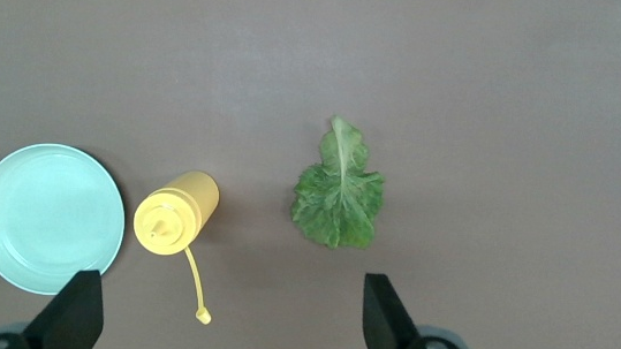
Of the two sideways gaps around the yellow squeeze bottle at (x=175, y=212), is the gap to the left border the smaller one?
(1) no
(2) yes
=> 2
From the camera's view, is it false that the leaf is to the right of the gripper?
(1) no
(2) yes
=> 1
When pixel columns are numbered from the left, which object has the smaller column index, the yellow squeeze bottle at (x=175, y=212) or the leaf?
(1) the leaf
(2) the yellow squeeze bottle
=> 2
